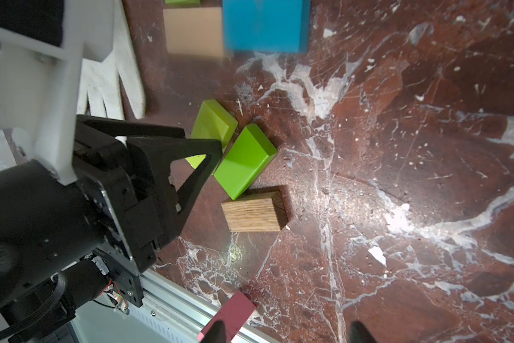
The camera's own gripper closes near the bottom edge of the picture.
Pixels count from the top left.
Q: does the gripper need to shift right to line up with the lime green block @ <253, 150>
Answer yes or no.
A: no
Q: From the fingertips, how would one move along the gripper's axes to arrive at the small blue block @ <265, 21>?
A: 1.5 cm left, then 10.4 cm up, then 12.7 cm forward
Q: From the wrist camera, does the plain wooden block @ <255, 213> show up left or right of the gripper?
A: left
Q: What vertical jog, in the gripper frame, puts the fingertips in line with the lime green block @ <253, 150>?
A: 2.3 cm up
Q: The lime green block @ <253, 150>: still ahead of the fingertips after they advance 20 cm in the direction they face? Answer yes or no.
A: no
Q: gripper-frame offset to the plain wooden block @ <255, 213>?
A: 2.9 cm left, then 3.0 cm down, then 12.5 cm forward
